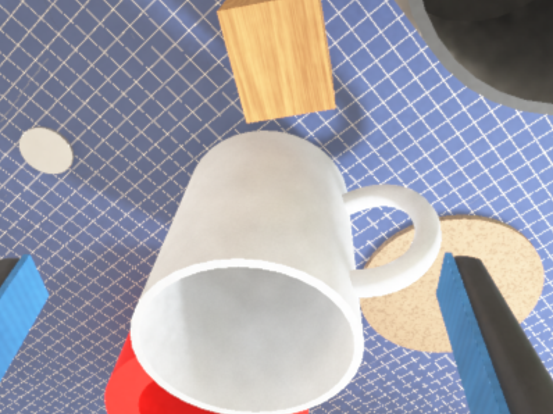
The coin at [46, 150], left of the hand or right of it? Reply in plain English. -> Looks like left.
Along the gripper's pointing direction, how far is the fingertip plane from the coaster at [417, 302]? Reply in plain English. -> 0.12 m in the pointing direction.
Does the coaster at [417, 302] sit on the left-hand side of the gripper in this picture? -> No.
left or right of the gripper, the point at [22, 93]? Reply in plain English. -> Confirmed: left.
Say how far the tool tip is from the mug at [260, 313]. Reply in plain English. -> 0.14 m.
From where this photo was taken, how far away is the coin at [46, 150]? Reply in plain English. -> Close to 0.23 m.
